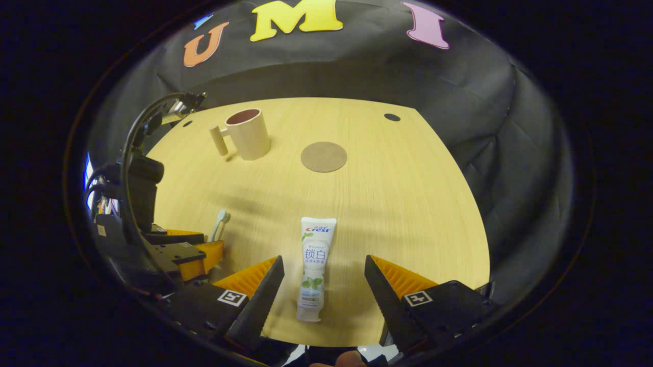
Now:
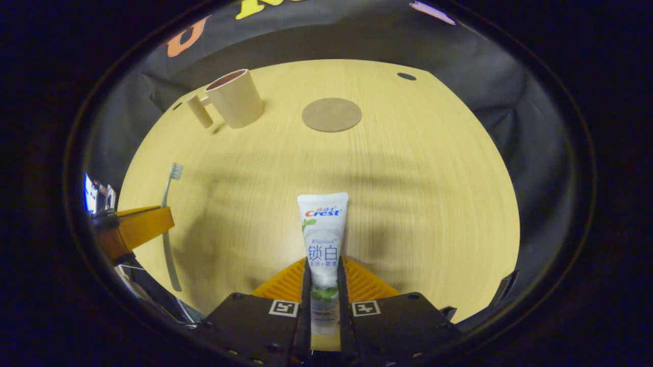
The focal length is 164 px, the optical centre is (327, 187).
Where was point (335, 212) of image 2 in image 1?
[326, 230]
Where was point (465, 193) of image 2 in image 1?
[427, 220]
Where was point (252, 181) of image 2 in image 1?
[260, 205]
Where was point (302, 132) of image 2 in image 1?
[301, 171]
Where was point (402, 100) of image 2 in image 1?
[382, 144]
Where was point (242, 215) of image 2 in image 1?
[251, 230]
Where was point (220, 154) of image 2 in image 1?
[233, 181]
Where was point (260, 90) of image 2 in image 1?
[268, 126]
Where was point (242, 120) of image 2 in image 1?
[253, 154]
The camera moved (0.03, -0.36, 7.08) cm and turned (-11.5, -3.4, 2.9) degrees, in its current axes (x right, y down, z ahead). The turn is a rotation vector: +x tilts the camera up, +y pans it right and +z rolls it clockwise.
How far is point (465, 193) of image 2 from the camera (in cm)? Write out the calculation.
Match in image 1: (427, 220)
Lens distortion: too large to triangulate
Depth by eye ≈ 16.1 cm
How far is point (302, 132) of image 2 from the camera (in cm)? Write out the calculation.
Match in image 1: (301, 171)
Lens distortion: too large to triangulate
Depth by eye ≈ 21.5 cm
